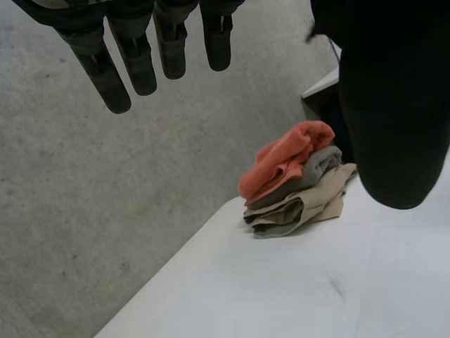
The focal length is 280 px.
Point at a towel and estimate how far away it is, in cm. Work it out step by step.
Pixel: (325, 158)
Edge pixels: (259, 208), (339, 149)
Size in pixels = √((339 - 259)² + (208 - 149)²) = 99 px
Real size ≈ 22.9 cm
Distance = focal length · real size / size in pixels = 280 · 22.9 / 99 = 64.8 cm
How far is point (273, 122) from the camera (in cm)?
138.4
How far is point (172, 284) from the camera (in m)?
0.630
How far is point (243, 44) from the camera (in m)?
1.352
